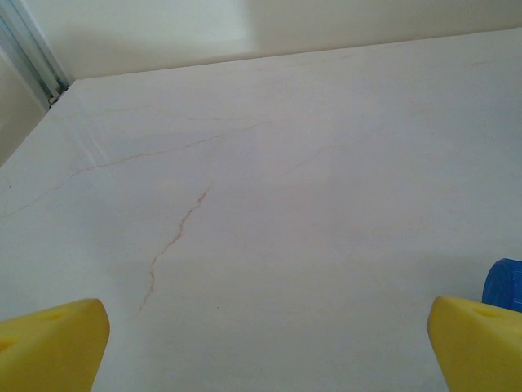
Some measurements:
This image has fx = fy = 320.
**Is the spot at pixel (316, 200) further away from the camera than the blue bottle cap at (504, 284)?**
yes

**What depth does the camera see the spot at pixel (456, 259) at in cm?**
approx. 17.7 cm

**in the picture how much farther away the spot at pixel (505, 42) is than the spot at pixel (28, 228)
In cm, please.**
approx. 10.8 cm

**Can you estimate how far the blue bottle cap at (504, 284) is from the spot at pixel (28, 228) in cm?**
approx. 29.2 cm

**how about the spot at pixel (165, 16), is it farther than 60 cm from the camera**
no

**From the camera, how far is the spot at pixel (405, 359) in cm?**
approx. 14.6 cm

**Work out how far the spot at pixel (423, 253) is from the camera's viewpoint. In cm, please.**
approx. 18.2 cm

